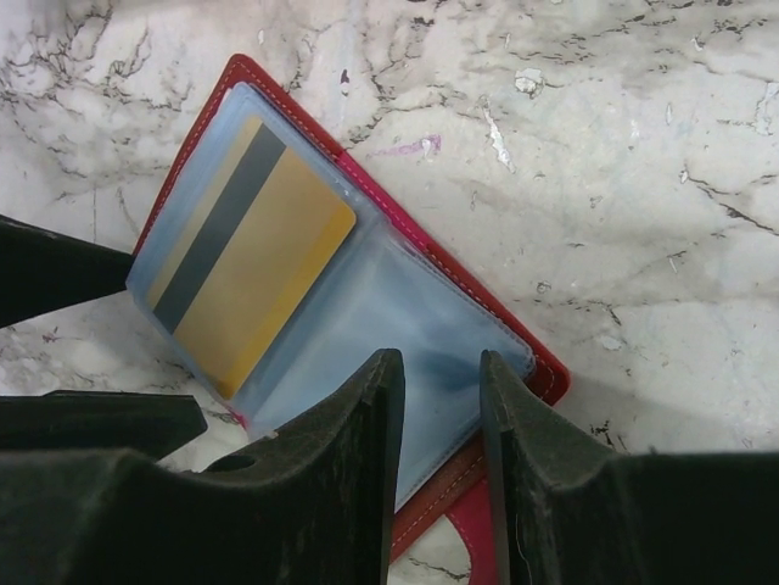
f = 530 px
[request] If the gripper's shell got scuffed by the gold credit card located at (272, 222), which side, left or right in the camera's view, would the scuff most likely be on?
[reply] Left
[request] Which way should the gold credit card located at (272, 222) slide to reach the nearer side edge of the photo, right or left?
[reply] Left
